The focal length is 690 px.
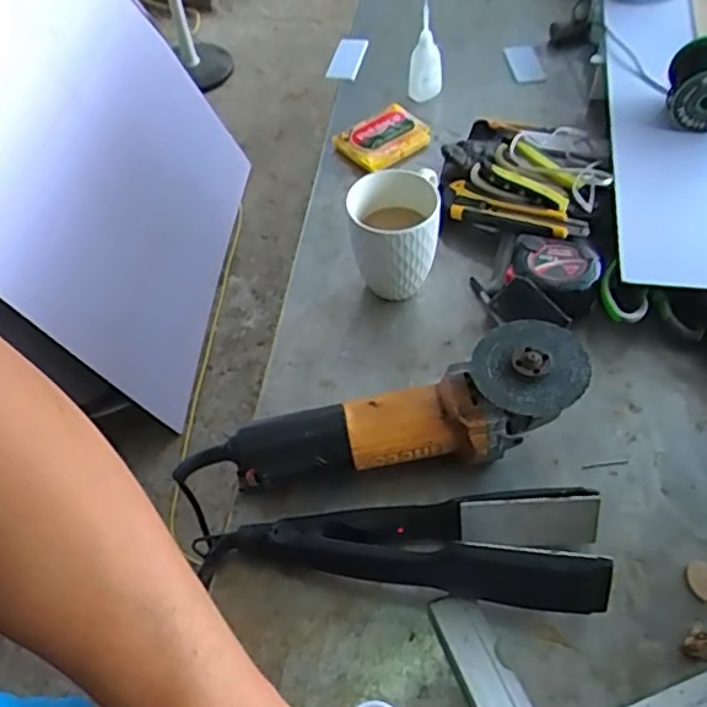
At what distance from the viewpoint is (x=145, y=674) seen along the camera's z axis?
0.941 ft

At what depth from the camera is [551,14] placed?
104.5cm

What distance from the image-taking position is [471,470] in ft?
1.878

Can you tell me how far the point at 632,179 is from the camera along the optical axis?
2.680 ft

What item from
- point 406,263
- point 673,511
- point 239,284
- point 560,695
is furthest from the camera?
point 239,284

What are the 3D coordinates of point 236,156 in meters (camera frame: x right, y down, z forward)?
(-0.316, -0.530, 1.888)

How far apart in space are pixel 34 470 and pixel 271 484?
30.7cm

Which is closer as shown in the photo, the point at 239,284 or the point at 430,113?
the point at 430,113

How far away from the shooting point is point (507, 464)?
569 mm

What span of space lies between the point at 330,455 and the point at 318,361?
13.2 centimetres

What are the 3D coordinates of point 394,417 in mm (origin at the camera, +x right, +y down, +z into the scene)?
(33, 51, 541)

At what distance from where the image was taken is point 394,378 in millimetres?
641

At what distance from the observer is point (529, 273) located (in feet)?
2.147

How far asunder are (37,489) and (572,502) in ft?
1.197

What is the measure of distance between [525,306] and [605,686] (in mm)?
323

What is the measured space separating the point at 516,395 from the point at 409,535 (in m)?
0.132

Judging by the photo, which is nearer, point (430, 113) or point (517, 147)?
point (517, 147)

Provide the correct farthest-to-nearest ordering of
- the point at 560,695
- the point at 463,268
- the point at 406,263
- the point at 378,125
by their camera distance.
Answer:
the point at 378,125 → the point at 463,268 → the point at 406,263 → the point at 560,695

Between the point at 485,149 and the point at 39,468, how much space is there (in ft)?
2.092

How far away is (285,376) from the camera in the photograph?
2.091 feet

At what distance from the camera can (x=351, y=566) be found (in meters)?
0.498

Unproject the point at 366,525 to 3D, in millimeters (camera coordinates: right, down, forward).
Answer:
(10, 131, 517)

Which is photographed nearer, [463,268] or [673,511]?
[673,511]
